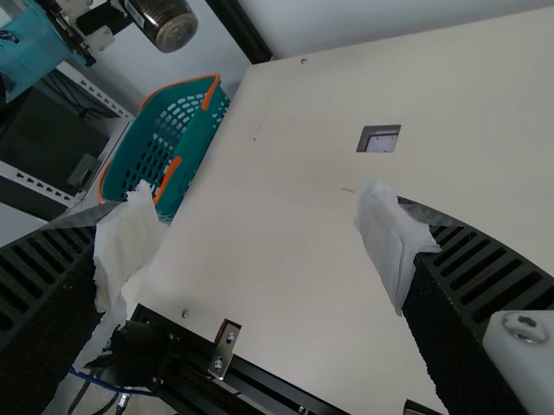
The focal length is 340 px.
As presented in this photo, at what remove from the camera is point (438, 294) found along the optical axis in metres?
0.075

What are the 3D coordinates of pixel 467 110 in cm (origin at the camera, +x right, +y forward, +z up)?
(26.8, 47.4, 13.7)

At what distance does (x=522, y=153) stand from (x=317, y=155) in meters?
0.290

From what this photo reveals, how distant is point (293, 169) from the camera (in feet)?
1.971

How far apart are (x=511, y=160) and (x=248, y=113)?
1.649ft

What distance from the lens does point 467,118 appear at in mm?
470

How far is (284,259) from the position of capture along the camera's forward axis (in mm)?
525

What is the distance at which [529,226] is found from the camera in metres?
0.375

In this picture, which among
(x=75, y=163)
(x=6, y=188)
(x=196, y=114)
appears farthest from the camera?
(x=75, y=163)

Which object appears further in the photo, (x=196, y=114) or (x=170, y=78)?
(x=170, y=78)

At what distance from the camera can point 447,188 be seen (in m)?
0.442

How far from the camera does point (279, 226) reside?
22.01 inches

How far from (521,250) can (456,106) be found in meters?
0.225

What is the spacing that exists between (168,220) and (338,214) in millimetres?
414

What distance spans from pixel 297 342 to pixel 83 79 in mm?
1111

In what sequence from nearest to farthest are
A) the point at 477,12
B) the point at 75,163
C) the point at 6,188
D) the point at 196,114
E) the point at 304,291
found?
the point at 304,291 < the point at 477,12 < the point at 196,114 < the point at 6,188 < the point at 75,163

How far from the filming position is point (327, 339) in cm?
43.6

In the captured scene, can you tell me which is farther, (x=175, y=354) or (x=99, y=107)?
(x=99, y=107)

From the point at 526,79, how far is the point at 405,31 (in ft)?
0.830

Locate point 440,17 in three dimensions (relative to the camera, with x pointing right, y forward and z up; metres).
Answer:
(0.281, 0.580, 0.328)

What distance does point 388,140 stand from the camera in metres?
0.523

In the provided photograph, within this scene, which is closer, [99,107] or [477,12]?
[477,12]

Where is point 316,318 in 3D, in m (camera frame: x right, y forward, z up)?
(0.052, 0.456, -0.150)
